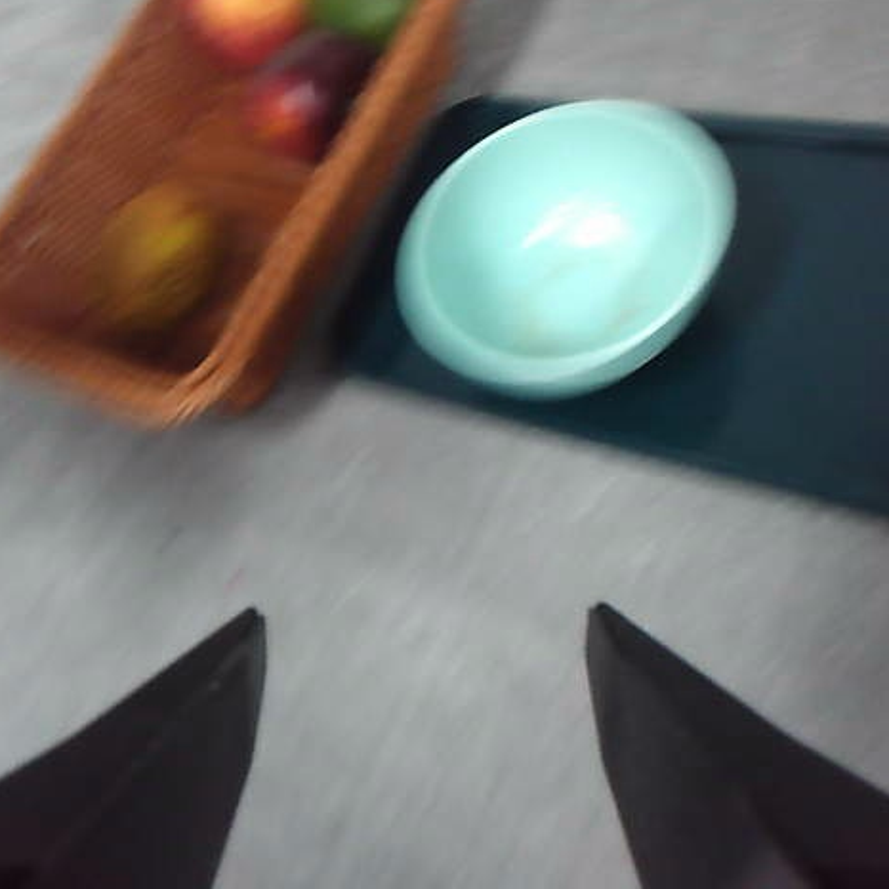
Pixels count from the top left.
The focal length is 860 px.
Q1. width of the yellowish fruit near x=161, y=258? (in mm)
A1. Roughly 81mm.

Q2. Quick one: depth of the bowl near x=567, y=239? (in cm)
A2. Roughly 38.1cm.

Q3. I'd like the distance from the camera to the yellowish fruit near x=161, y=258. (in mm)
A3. Roughly 425mm.

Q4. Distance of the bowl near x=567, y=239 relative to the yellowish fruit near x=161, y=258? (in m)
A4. Roughly 0.198m.

